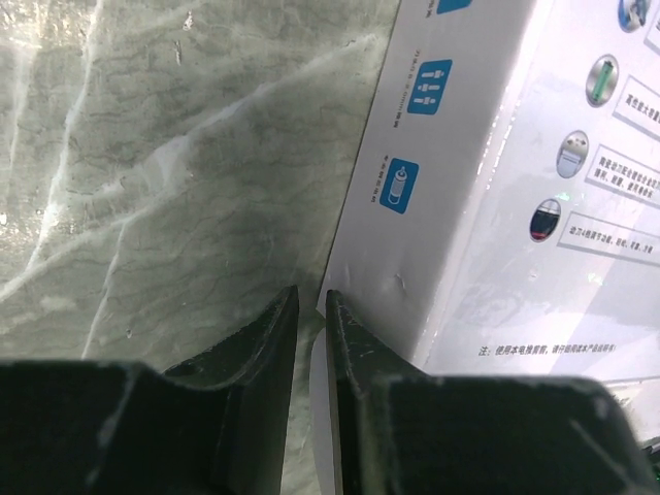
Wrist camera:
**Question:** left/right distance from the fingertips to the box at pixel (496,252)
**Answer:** Approximately 56 millimetres to the right.

